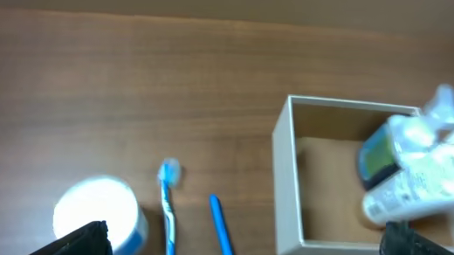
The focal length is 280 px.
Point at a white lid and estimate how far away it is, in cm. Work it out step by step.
Location: (99, 200)
Edges: (58, 201), (137, 218)
Apparent span = √((137 − 58)² + (218 − 201)²) = 81 px
Physical span ≈ 8.4 cm
Depth = focal length × physical span / apparent span = 280 × 8.4 / 81 = 29.0 cm
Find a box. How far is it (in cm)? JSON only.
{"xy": [325, 126], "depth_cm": 42.6}
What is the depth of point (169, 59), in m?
0.509
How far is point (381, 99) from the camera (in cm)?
51.9
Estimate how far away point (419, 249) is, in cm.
7.5
